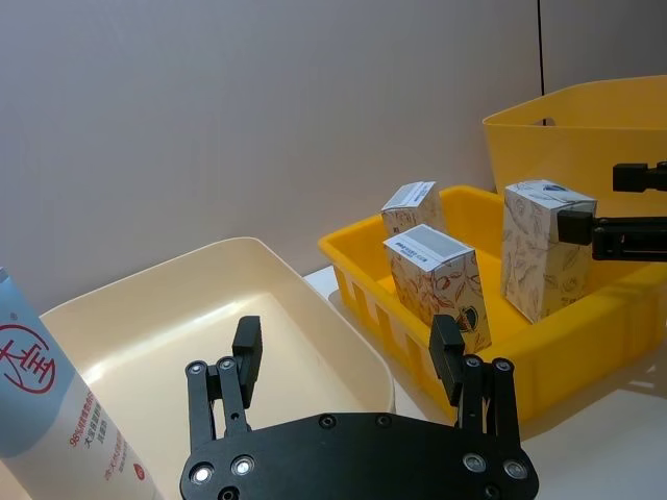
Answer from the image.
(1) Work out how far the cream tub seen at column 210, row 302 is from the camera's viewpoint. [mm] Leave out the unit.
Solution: 469
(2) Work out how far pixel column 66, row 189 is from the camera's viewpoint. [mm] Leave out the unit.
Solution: 395
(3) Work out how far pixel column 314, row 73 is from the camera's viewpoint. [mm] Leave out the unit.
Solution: 444
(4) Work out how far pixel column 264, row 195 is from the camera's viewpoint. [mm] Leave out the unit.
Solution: 468
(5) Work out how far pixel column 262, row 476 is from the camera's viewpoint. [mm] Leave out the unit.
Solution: 111
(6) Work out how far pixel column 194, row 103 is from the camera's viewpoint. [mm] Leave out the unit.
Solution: 411
